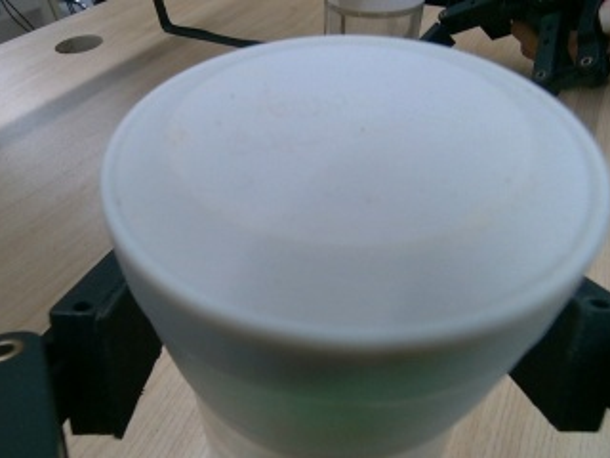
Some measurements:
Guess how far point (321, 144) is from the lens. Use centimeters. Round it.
6 cm
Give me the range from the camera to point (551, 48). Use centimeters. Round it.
33 cm
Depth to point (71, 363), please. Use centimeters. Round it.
7 cm
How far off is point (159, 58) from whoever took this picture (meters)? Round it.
0.45 m
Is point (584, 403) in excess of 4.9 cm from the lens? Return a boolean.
True
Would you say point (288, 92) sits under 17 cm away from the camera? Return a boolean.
True
